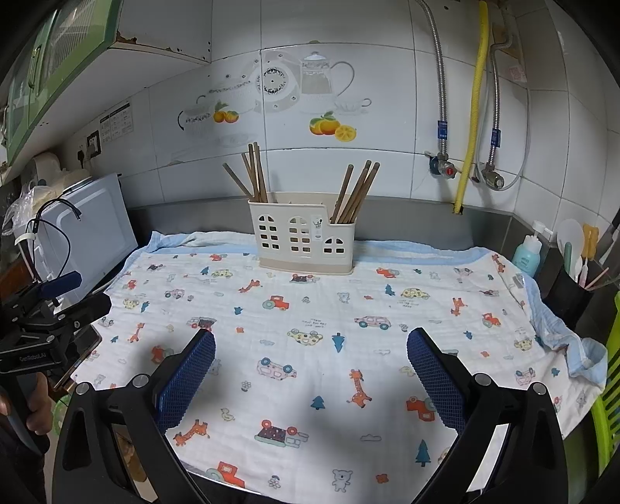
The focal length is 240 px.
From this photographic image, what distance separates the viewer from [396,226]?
0.523 metres

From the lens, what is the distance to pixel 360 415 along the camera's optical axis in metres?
0.230

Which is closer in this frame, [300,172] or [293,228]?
[293,228]

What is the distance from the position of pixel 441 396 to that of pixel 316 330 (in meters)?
0.282

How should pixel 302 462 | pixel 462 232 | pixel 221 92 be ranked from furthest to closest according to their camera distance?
pixel 462 232, pixel 221 92, pixel 302 462

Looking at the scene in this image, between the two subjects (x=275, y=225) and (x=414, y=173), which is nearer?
(x=275, y=225)

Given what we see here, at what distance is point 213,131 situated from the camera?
47.3 cm

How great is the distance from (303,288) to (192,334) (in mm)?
212

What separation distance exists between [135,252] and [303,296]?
0.529m

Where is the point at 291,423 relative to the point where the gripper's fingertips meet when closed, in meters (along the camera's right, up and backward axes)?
(-0.021, -0.145, -0.096)

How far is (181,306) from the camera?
0.393m

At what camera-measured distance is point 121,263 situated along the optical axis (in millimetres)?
531

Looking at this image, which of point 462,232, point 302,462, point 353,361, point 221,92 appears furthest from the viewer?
point 462,232

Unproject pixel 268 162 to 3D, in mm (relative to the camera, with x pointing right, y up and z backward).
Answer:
(-93, 233, -508)

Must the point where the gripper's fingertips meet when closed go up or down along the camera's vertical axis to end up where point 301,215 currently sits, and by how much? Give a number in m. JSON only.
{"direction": "up", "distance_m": 0.119}

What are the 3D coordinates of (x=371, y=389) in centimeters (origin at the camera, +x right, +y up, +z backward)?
(7.6, -15.5, -25.8)

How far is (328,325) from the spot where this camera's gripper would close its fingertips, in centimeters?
23.4

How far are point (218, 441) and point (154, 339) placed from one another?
21.3 cm

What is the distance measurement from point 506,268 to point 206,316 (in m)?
0.612

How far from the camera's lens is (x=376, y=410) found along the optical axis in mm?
233

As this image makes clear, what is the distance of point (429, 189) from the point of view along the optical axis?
0.489 meters

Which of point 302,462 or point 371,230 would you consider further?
point 371,230

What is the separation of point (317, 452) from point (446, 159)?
0.548 meters

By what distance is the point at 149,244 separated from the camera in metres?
0.600

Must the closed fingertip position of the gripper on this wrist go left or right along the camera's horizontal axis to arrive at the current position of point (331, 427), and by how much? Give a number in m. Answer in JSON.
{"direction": "right", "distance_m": 0.024}

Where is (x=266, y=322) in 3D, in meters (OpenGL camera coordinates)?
(-0.068, -0.092, -0.364)

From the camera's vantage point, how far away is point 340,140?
46.2cm
